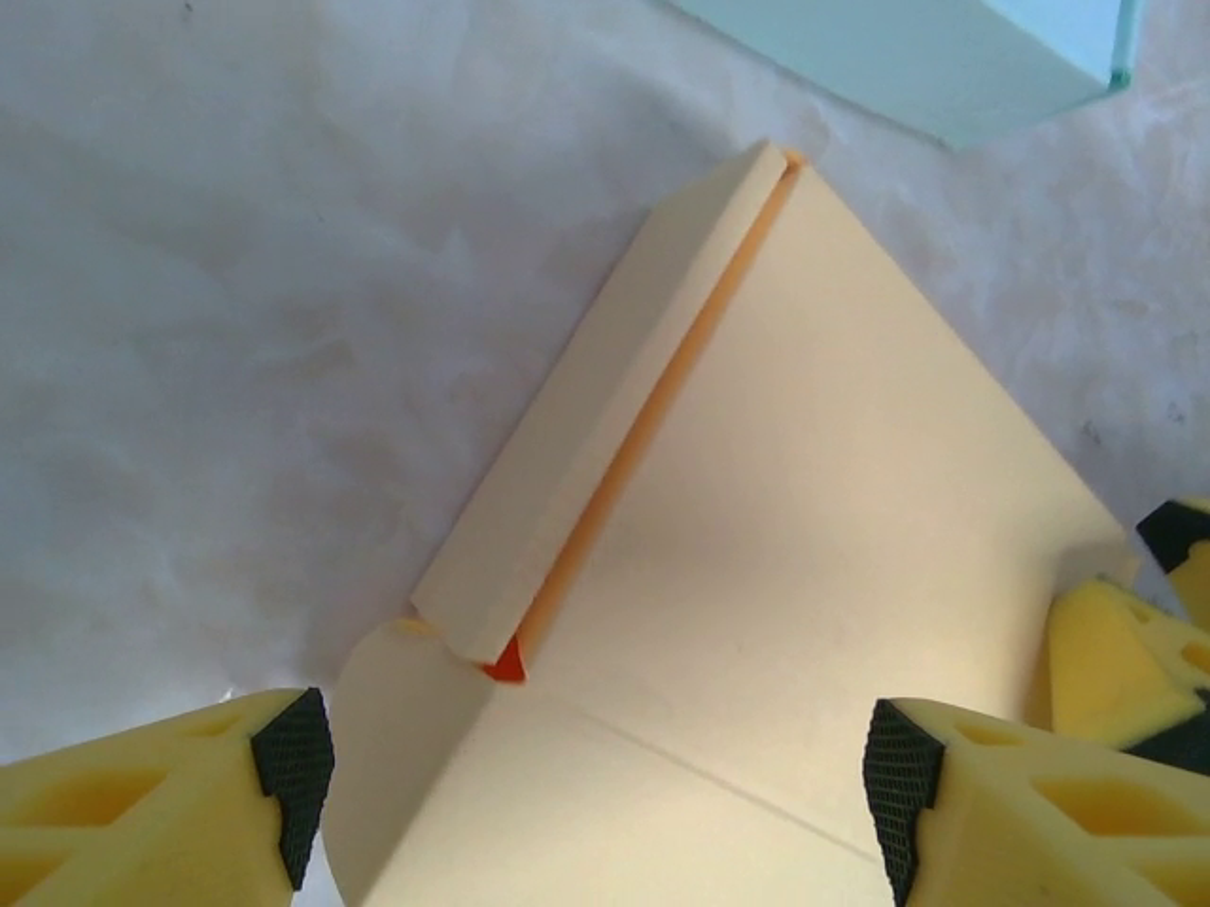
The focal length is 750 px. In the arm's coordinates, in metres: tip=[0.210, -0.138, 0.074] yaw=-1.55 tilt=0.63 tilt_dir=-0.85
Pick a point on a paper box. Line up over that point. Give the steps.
Paper box: pixel (770, 509)
Where the gripper would land: (532, 680)
Error right in the image ≈ 0.046 m
Error up in the image ≈ 0.024 m
Image right, in the arm's axes = (cos(yaw), sin(yaw)) = (cos(-1.55), sin(-1.55)) = (0.021, -1.000)
Image up, in the arm's axes = (-sin(yaw), cos(yaw)) = (1.000, 0.021)
Move = error right * image right + error up * image up = 0.046 * (0.021, -1.000) + 0.024 * (1.000, 0.021) = (0.025, -0.045) m
Goal = tip + move = (0.210, -0.138) + (0.025, -0.045) = (0.235, -0.183) m
Distance to move = sqrt(0.025^2 + (-0.045)^2) = 0.051 m
Lined up to begin with (within 0.02 m)? 0.051 >= 0.02, so no
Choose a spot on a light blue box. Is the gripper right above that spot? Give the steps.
Light blue box: pixel (965, 70)
Where the gripper would land: (532, 680)
Error right in the image ≈ 0.114 m
Error up in the image ≈ 0.120 m
Image right, in the arm's axes = (cos(yaw), sin(yaw)) = (cos(-1.55), sin(-1.55)) = (0.021, -1.000)
Image up, in the arm's axes = (-sin(yaw), cos(yaw)) = (1.000, 0.021)
Move = error right * image right + error up * image up = 0.114 * (0.021, -1.000) + 0.120 * (1.000, 0.021) = (0.122, -0.111) m
Goal = tip + move = (0.210, -0.138) + (0.122, -0.111) = (0.332, -0.249) m
Distance to move = sqrt(0.122^2 + (-0.111)^2) = 0.165 m
Lined up (within 0.02 m)? 0.165 >= 0.02, so no
